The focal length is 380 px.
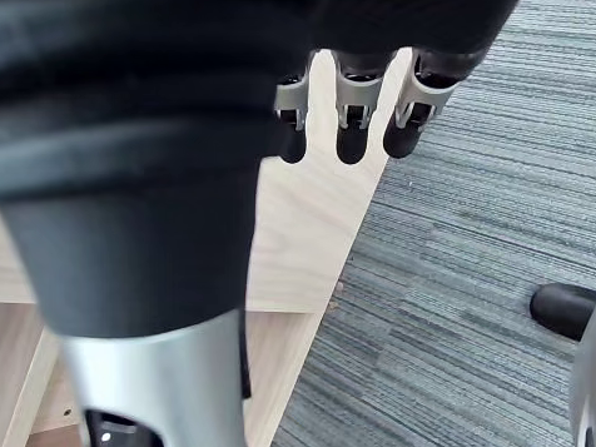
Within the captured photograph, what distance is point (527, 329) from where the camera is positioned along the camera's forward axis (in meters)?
0.524

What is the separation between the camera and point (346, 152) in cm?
21.2

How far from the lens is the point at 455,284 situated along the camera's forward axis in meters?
0.581

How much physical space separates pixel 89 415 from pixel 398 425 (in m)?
0.612

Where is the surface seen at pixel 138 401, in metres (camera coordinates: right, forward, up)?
(-0.025, 0.058, -0.028)

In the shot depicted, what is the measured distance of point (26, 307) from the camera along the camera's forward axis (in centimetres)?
28.1

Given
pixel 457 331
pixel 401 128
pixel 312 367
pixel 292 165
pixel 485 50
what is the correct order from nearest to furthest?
pixel 485 50, pixel 401 128, pixel 292 165, pixel 457 331, pixel 312 367

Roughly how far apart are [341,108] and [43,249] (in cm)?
13.8

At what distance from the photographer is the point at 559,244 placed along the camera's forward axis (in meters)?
0.532

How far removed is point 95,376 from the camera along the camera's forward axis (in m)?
0.058

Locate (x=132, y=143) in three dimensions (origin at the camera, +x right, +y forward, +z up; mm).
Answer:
(-22, 50, 11)

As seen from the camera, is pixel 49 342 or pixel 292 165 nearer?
pixel 49 342

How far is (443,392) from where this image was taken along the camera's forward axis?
55.2cm

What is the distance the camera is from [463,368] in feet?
1.799

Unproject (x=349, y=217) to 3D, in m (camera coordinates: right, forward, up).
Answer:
(0.085, 0.626, 0.010)

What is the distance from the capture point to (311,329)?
654mm

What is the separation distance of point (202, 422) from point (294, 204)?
1.356ft

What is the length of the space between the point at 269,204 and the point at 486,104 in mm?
424

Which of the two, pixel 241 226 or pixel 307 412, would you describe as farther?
pixel 307 412

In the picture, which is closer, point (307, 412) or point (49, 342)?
point (49, 342)

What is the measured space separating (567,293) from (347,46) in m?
0.559

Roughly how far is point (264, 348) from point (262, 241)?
0.277 metres

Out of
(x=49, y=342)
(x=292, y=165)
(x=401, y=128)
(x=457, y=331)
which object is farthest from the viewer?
(x=457, y=331)
